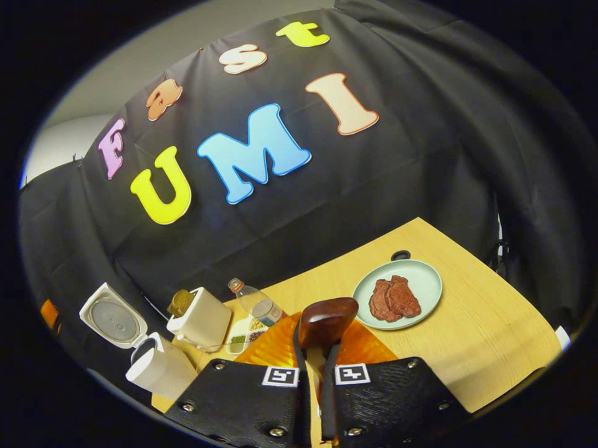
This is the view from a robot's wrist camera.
<question>In this picture, how far from the camera is the spot at pixel (186,268)?
a: 55.6 inches b: 30.9 inches c: 179.7 inches d: 100.0 inches</question>
<answer>b</answer>
<question>The spot at pixel (326,286) is how far from the camera?
a: 32.2 inches b: 47.8 inches c: 14.7 inches d: 21.8 inches</question>
<answer>d</answer>
<question>Tell me the distance between the camera and the spot at pixel (252,258).
a: 50.8 inches b: 29.8 inches</question>
<answer>b</answer>
